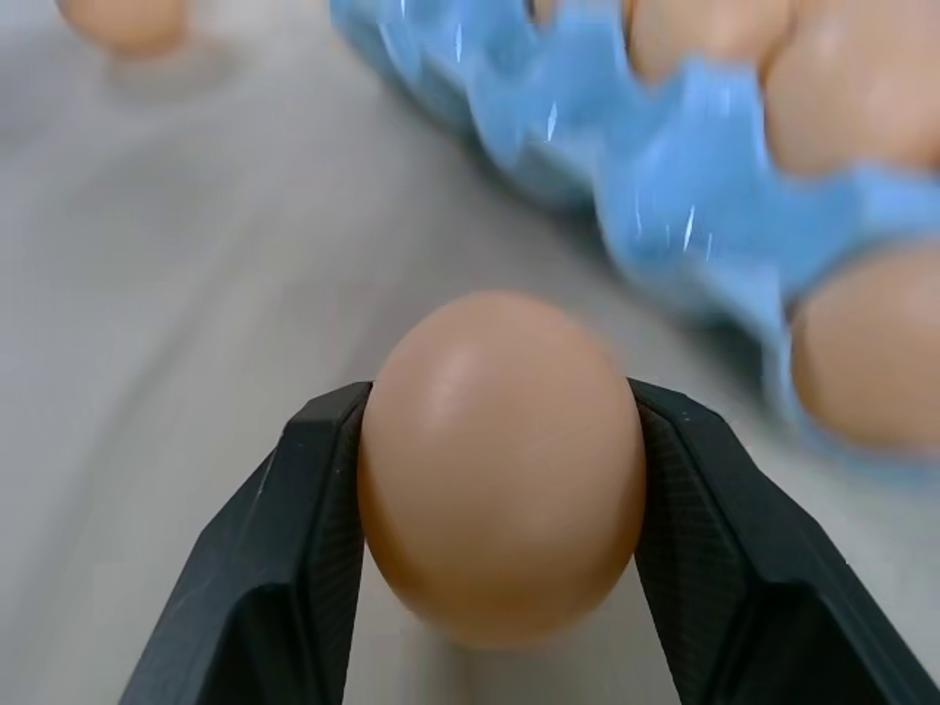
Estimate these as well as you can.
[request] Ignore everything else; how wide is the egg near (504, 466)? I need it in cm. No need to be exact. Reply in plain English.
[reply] Measured across, the egg near (504, 466) comes to 4 centimetres.
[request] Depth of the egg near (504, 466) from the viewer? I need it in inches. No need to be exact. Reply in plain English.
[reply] The egg near (504, 466) has a depth from the camera of 3 inches.
